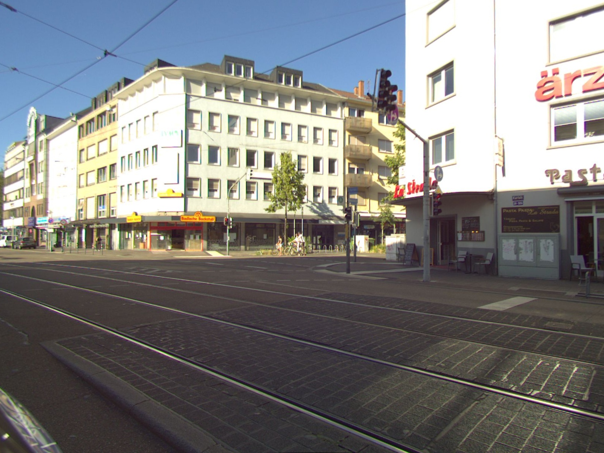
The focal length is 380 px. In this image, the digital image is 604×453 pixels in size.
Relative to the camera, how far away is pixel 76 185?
50950 millimetres

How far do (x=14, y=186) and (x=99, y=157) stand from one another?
137ft

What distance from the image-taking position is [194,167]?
3506cm

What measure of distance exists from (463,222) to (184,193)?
84.2ft

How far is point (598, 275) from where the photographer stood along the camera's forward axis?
1340cm

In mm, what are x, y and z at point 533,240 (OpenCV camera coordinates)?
(8528, 492, 13543)

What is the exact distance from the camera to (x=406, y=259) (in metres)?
23.0

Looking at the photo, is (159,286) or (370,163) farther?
(370,163)

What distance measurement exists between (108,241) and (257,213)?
1854 cm

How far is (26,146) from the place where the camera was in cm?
6785

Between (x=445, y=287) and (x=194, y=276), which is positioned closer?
(x=445, y=287)

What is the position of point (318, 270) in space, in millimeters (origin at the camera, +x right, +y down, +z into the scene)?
(779, 2020, 17730)

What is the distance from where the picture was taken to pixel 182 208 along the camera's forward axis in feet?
113

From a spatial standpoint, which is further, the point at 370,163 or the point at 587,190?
the point at 370,163

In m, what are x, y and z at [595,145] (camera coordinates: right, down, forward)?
(10.22, -2.75, 12.74)

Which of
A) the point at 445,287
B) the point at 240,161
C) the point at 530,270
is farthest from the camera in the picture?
the point at 240,161

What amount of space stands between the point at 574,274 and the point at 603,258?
1053mm

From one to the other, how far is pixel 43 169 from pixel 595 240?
69623 millimetres

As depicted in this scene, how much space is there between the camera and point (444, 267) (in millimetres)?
17318

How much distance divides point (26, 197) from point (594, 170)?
80.6 metres

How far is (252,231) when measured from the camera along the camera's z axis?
45795 millimetres

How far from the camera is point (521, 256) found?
13767 millimetres

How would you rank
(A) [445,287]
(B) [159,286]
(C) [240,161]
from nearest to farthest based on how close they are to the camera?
(B) [159,286]
(A) [445,287]
(C) [240,161]
